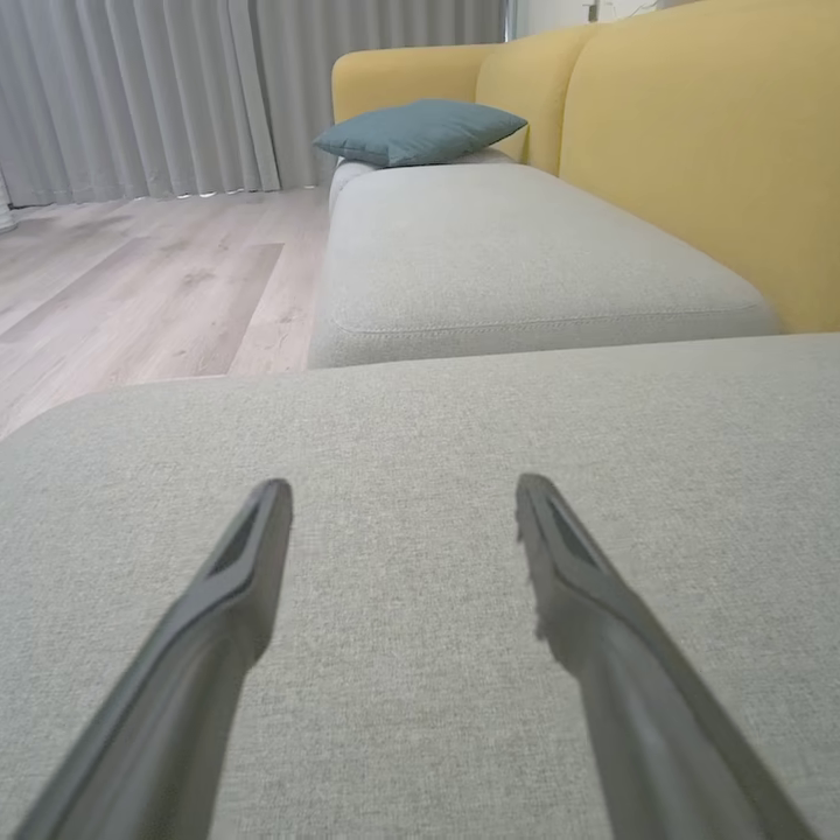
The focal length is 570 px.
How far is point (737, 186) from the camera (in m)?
0.78
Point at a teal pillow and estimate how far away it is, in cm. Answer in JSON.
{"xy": [418, 130], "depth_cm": 158.0}
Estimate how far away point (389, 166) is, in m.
1.57
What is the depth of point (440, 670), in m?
0.22
